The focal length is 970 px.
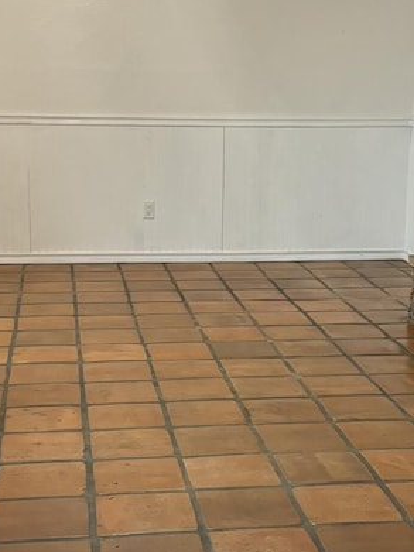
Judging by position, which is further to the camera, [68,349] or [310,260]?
[310,260]

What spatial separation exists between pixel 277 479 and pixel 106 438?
2.02 ft

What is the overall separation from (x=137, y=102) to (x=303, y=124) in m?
1.00

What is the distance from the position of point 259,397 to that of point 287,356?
544 millimetres

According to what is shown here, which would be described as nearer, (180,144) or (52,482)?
(52,482)

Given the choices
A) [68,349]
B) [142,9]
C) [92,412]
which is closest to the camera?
[92,412]

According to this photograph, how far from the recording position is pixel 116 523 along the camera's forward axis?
8.37ft

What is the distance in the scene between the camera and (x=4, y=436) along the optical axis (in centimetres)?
313

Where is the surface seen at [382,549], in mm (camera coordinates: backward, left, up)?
(-2419, -443, -693)

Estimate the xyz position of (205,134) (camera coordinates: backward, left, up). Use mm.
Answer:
(-5811, 7, 842)

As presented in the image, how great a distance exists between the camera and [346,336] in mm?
4334

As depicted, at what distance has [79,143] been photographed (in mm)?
5731

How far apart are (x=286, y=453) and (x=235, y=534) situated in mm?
557

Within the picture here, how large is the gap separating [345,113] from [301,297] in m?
1.43

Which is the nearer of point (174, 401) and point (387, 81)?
point (174, 401)

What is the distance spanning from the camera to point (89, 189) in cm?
580

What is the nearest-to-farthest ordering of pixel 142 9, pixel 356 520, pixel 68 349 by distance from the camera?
pixel 356 520, pixel 68 349, pixel 142 9

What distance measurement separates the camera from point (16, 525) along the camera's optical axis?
253cm

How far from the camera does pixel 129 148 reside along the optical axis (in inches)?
227

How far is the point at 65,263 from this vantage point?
19.2 ft

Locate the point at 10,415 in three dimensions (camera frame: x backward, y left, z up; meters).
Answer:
(-3.32, 0.67, -0.48)

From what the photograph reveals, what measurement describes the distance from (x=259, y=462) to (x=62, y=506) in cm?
63

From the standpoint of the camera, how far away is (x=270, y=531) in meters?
2.51
